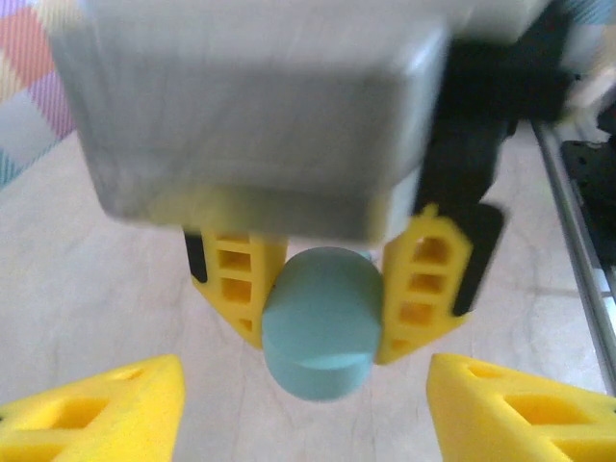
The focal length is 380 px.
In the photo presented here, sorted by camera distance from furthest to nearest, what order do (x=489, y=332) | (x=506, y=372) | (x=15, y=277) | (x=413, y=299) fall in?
(x=15, y=277) → (x=489, y=332) → (x=413, y=299) → (x=506, y=372)

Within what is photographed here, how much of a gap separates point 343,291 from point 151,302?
0.285m

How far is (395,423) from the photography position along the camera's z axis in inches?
10.70

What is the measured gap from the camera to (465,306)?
0.115 m

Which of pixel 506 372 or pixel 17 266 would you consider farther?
pixel 17 266

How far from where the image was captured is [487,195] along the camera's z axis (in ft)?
1.415

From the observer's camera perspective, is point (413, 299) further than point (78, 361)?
No

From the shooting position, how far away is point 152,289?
37.6 centimetres

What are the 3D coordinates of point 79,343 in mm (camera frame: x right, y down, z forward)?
(-203, 101, 340)

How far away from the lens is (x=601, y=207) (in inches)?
15.54

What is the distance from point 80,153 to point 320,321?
585 mm

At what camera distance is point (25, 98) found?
0.568 m

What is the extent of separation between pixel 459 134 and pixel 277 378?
0.092 metres

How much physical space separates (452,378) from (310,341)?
0.052 meters

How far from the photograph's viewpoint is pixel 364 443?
264 mm

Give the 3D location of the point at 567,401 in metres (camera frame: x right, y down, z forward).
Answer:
(0.045, 0.029, 0.063)

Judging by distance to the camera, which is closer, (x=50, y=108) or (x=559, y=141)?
(x=559, y=141)

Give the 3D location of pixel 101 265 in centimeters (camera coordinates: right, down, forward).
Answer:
(-21.6, 3.5, 40.4)

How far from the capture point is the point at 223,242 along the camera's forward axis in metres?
0.117

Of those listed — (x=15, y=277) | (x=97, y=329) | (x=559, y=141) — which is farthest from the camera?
(x=559, y=141)

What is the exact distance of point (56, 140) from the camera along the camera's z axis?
2.045 ft

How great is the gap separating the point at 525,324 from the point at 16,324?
465 millimetres
